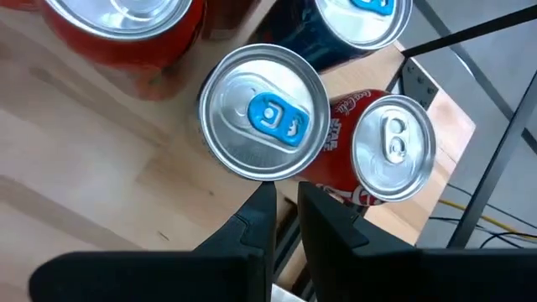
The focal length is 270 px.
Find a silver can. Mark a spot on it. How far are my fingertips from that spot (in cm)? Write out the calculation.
Where the fingertips would meet: at (293, 195), depth ≈ 10.9 cm
Silver can: at (263, 112), depth ≈ 10.0 cm
Ahead = object depth − fingertip depth = 10.0 − 10.9 = -0.9 cm
Right of the fingertips ≈ -1.2 cm
Down from the fingertips ≈ -3.2 cm
Distance = √(ahead² + right² + down²) = √((-0.9)² + (-1.2)² + (-3.2)²) = 3.5 cm
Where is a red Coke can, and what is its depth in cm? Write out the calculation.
Location: (372, 166)
Opposite edges: (353, 202), (399, 94)
Span in the image = √((399 − 353)² + (202 − 94)²) = 117 px
Physical span ≈ 6.0 cm
Depth = focal length × physical span ÷ span in the image = 270 × 6.0 ÷ 117 = 13.8 cm
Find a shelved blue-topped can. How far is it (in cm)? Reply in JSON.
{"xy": [334, 30], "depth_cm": 11.0}
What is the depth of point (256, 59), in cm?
10.0
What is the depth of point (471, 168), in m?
1.61
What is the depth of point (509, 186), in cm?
174.9
